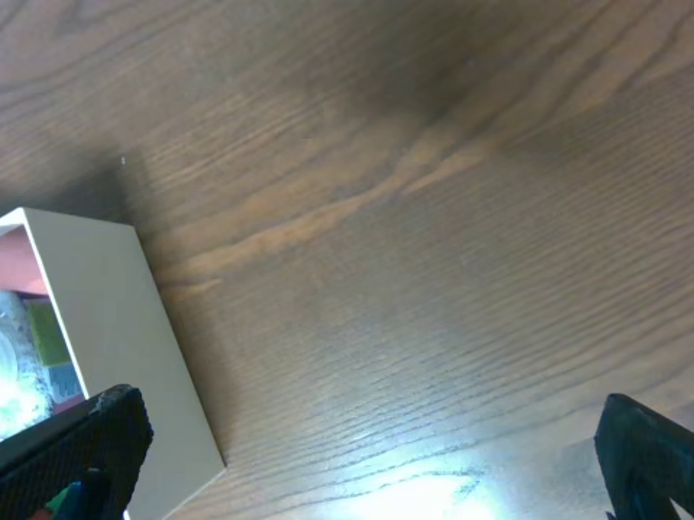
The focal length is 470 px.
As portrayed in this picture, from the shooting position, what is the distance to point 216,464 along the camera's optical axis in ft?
1.046

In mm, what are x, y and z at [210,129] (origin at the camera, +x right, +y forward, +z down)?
(-99, 343, -95)

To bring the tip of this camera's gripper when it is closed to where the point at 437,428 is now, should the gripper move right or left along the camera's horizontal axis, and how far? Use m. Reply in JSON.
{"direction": "right", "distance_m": 0.053}

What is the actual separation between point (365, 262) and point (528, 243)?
0.340ft

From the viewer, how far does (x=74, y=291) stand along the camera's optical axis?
27.2cm

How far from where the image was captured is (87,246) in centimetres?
29.9

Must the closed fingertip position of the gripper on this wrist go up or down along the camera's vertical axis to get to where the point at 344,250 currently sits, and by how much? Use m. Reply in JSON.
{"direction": "up", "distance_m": 0.041}

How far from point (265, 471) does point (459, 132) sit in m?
0.260

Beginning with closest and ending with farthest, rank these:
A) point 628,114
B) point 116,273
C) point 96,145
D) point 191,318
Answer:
point 628,114 < point 116,273 < point 191,318 < point 96,145

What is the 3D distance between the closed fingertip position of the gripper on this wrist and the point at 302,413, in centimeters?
23.2

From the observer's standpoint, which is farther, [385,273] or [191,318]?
[191,318]

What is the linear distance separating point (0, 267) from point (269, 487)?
0.772ft

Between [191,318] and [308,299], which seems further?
[191,318]

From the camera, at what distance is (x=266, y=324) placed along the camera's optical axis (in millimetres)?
324

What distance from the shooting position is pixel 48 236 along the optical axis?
273mm

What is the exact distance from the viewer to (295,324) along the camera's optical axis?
0.319m

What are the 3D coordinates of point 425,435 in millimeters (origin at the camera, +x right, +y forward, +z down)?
(50, 294, 111)

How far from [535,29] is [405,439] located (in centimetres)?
27.4

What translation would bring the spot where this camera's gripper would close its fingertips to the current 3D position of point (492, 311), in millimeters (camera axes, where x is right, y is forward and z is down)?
(87, 194, -3)

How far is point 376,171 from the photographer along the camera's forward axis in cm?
31.1

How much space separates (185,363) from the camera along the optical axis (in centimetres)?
33.7

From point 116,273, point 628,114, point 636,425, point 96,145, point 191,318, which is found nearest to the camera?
point 636,425

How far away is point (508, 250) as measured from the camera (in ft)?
0.945

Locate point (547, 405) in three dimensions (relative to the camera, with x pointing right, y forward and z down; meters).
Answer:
(0.121, 0.278, 0.088)

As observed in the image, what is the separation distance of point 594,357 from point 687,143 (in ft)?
0.452

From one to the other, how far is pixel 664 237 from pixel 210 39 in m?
0.334

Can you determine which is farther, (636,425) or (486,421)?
(486,421)
